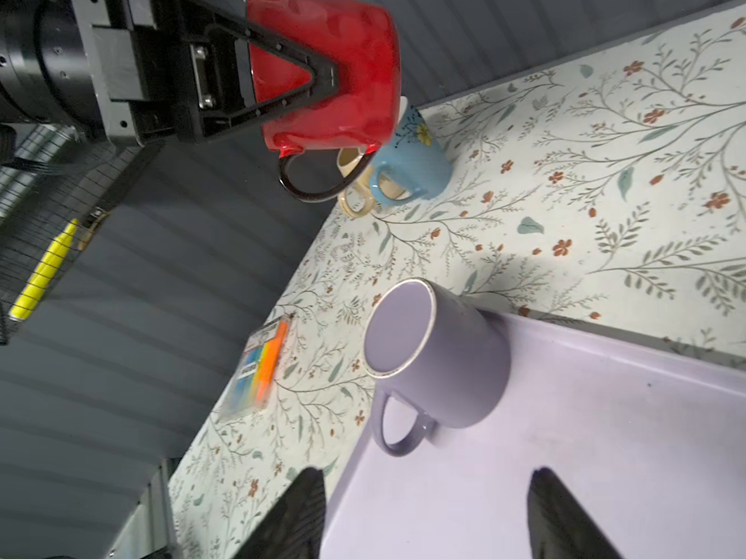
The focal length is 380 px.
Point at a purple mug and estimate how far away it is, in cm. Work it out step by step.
Position in the image: (444, 362)
Edges: (430, 281), (444, 427)
Size in pixels = √((444 - 430)² + (427 - 281)²) = 147 px
Physical size ≈ 10.5 cm
Distance from the camera = focal length · physical size / size in pixels = 380 · 10.5 / 147 = 27.1 cm
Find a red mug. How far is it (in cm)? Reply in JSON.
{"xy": [368, 64], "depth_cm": 22.4}
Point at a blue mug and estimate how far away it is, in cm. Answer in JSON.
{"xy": [414, 163], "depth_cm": 44.8}
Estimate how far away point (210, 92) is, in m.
0.199
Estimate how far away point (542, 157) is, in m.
0.396
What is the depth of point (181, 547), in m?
0.482
